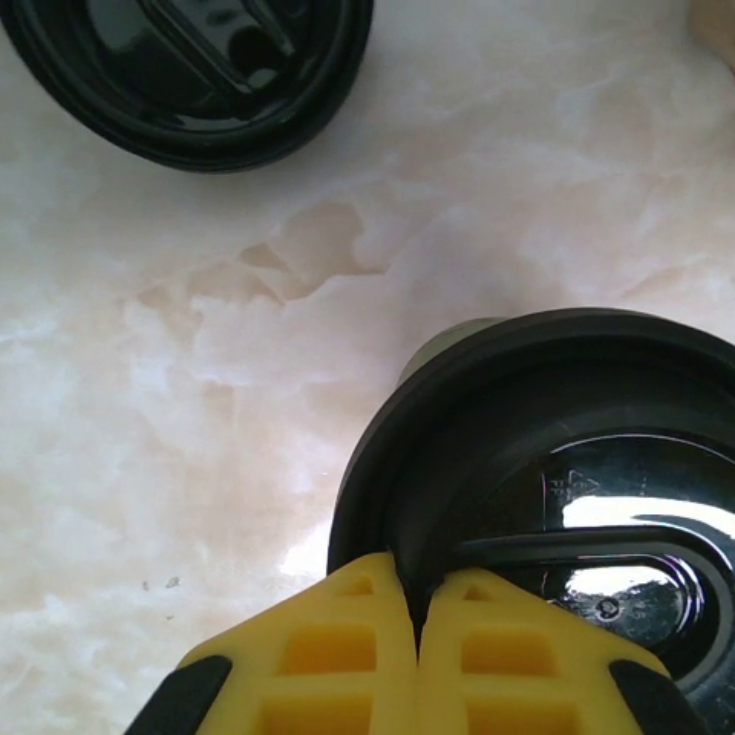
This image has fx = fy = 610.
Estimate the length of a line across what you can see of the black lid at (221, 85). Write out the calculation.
True span: about 7.4 cm
Opposite edges: (43, 85), (349, 85)
Span in the image = 349 - 43 = 306 px
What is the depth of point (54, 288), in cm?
19.2
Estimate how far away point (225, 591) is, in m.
0.22
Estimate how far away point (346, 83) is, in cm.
15.6
